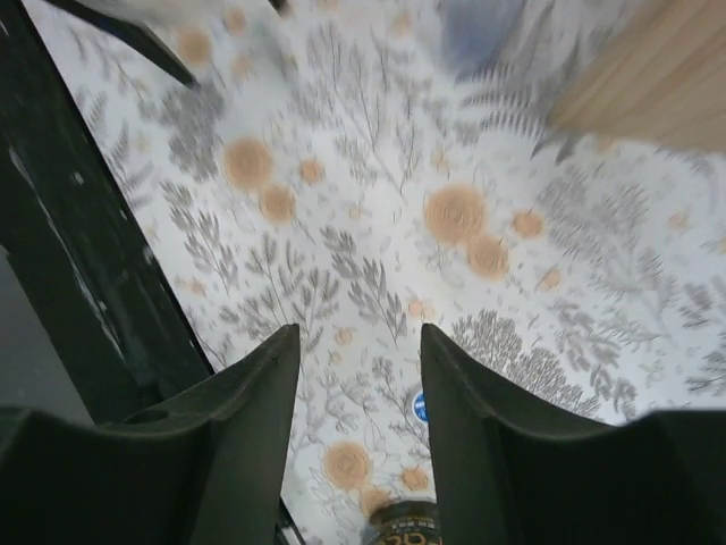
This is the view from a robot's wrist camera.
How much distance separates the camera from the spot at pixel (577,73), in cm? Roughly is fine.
33 cm

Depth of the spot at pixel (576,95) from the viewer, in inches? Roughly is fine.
11 in

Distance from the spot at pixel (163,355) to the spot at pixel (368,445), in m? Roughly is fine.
0.19 m

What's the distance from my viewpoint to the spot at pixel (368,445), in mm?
362 mm

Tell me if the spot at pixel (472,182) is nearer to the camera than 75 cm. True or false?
true

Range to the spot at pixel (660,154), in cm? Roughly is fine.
32 cm

